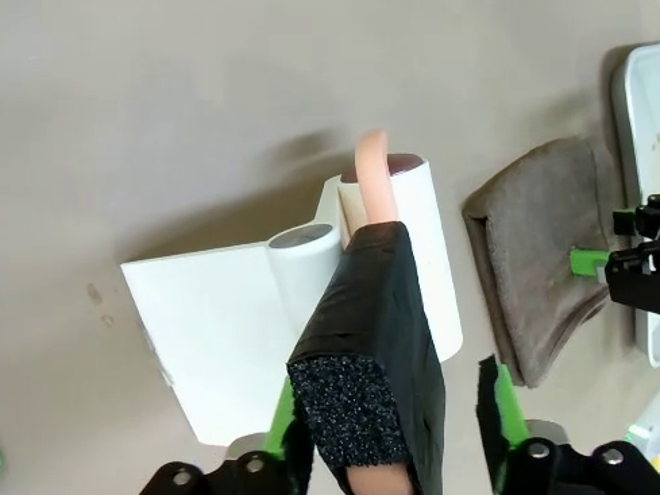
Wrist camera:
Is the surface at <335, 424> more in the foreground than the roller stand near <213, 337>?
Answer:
Yep.
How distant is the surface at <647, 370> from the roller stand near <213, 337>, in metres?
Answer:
Approx. 0.569 metres.
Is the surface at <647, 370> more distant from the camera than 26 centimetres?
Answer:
Yep.
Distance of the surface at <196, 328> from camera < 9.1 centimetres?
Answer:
Nope.
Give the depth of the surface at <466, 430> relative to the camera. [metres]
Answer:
Approx. 0.348 metres.
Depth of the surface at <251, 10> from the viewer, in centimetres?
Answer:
Approx. 22.8 centimetres.
